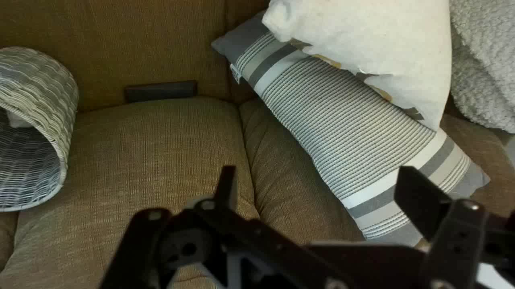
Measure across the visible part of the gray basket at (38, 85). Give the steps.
Actual size ~ 31.5 cm
Edges: (39, 52), (39, 203)
Apparent size = 203 - 52 = 151 px
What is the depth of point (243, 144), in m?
0.778
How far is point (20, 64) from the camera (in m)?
0.552
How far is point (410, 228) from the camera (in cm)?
54.3
